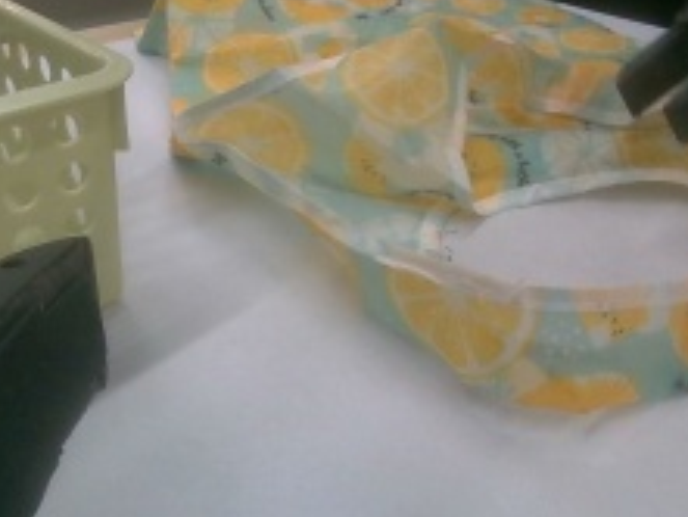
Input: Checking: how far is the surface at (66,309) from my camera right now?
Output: 9 cm
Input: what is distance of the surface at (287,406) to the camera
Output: 20 cm
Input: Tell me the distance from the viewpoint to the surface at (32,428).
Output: 8 cm
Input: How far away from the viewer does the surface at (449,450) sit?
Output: 19 cm
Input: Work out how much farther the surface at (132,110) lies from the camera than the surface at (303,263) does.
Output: 10 cm
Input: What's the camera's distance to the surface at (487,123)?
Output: 33 cm
